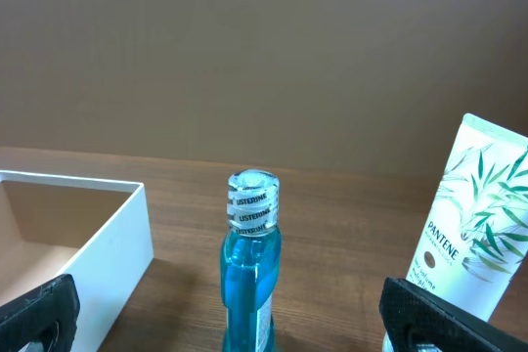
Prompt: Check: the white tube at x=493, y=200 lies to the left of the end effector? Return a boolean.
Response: False

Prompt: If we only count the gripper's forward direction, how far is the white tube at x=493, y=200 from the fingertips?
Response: Around 7.6 cm forward.

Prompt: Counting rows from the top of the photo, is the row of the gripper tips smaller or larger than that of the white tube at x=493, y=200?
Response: The row number is larger for the gripper tips.

